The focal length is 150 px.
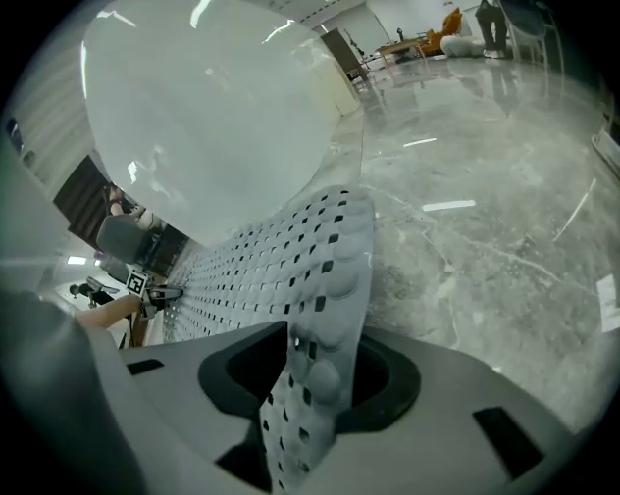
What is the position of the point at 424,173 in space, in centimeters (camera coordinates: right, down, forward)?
(12.4, -8.1, 12.8)

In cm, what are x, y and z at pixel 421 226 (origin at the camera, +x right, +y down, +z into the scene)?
(9.7, -1.8, 11.1)

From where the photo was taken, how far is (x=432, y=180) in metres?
0.119

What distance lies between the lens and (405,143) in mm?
166

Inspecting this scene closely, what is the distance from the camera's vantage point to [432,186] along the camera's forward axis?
117 mm

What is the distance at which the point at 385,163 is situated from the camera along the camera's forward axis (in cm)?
17.2

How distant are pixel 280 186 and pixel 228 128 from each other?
123mm

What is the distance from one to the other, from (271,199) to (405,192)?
212 mm

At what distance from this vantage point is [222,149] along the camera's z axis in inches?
7.03

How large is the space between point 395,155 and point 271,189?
0.664 feet

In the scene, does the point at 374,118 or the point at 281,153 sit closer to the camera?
the point at 281,153

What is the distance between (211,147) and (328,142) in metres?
0.272

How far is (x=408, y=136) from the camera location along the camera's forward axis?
0.553 ft

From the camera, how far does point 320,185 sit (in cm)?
23.3

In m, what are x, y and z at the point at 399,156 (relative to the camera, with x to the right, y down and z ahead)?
(0.120, -0.123, 0.162)

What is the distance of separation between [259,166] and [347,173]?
141 millimetres

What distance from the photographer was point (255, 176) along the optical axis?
0.225 metres

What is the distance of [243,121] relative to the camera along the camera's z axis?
0.551 ft

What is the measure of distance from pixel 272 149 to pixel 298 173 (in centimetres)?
6.2
